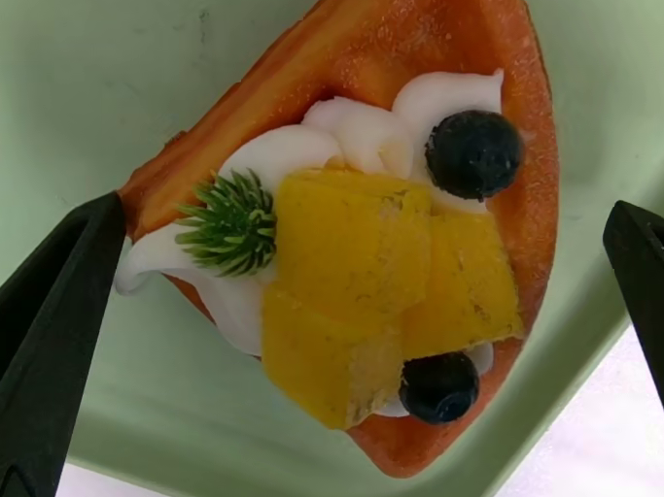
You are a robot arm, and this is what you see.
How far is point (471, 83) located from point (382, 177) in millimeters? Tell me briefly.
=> Around 19 mm.
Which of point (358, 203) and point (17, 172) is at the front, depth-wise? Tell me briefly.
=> Going with point (358, 203).
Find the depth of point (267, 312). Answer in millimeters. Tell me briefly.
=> 97 mm, roughly.
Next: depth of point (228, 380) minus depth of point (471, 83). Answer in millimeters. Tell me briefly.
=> Around 73 mm deeper.
